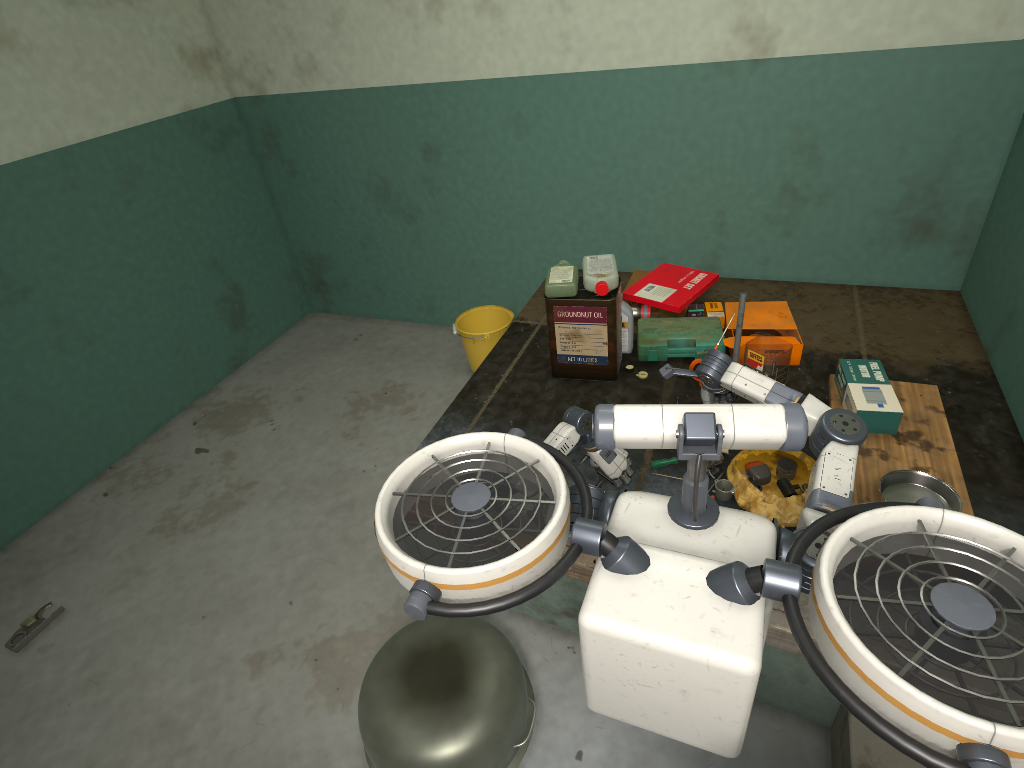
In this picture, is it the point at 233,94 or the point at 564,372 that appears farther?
the point at 233,94

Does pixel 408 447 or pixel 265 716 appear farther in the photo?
pixel 408 447

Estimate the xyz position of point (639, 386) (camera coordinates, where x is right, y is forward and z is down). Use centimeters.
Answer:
(43.6, 199.3, 0.9)

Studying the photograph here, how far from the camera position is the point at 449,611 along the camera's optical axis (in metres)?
0.729

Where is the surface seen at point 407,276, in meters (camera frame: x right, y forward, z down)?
(-0.582, 3.242, -0.599)

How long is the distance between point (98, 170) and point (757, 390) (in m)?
2.710

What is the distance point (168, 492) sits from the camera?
2.442 m

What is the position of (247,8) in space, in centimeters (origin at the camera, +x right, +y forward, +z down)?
(-122.1, 268.7, -173.4)

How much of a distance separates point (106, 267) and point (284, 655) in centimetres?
185.1

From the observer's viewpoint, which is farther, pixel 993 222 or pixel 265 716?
pixel 993 222

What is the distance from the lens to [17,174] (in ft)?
7.122

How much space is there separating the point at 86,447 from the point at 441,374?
1.580 m

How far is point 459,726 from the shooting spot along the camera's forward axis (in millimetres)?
1354

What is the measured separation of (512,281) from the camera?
3.000 metres

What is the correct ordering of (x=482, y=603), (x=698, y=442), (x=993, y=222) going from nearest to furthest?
(x=482, y=603)
(x=698, y=442)
(x=993, y=222)

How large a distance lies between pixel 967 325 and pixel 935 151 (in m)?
0.619

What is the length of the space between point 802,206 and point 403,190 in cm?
182.8

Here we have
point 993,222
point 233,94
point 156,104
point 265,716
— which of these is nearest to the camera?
point 265,716

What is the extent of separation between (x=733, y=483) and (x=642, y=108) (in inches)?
60.99

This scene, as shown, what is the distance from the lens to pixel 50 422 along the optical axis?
2.383m

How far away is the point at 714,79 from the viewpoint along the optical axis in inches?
84.80

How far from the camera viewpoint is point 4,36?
2084 millimetres

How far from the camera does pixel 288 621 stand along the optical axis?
186.1cm
